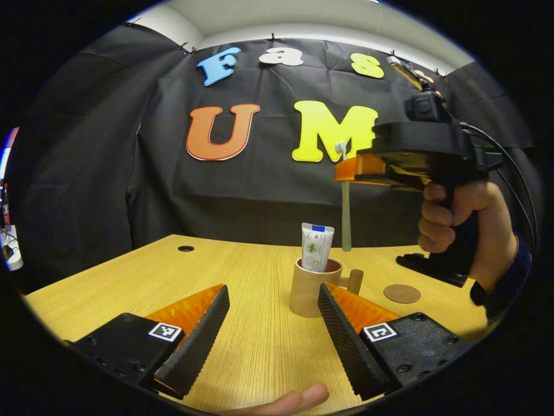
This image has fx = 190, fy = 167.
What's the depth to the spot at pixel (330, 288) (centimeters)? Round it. Around 13 cm.
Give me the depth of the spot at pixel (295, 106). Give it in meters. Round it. The camera is 0.59 m from the spot at pixel (295, 106).
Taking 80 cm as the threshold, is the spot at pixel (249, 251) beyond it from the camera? No.
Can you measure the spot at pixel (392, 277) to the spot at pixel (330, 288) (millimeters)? It comes to 326 mm.
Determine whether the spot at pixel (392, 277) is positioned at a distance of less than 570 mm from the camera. Yes.
